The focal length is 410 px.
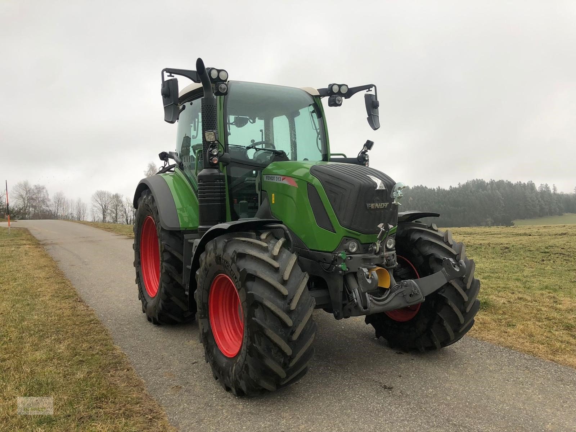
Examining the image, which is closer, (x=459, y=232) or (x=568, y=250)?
(x=568, y=250)

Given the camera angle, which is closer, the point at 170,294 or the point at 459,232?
the point at 170,294

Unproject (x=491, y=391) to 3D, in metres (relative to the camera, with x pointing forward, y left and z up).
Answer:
(3.13, -1.55, -1.33)

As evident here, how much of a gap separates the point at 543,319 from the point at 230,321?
12.1ft

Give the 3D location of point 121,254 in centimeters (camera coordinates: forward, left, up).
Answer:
(1152, 465, -108)

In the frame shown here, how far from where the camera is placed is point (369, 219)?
331 centimetres

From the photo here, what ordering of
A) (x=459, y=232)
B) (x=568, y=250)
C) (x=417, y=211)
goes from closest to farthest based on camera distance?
(x=417, y=211) → (x=568, y=250) → (x=459, y=232)

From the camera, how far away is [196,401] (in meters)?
3.06

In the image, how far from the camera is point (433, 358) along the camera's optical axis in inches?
148

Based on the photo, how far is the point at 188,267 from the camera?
410 centimetres

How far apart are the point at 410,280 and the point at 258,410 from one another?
1541 millimetres

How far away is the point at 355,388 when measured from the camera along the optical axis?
10.5 ft

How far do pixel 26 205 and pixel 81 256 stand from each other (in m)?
65.0

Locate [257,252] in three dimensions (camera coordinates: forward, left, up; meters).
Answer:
(3.00, 0.22, -0.26)

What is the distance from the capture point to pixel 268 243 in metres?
3.11

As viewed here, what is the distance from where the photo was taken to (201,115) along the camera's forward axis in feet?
13.6

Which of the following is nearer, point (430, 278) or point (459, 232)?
point (430, 278)

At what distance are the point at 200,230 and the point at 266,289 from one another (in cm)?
139

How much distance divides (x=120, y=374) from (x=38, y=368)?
706 millimetres

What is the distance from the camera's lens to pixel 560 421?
2719mm

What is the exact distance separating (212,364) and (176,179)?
99.5 inches

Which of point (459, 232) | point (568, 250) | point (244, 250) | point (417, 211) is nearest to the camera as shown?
point (244, 250)

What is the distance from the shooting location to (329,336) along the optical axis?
4391 mm
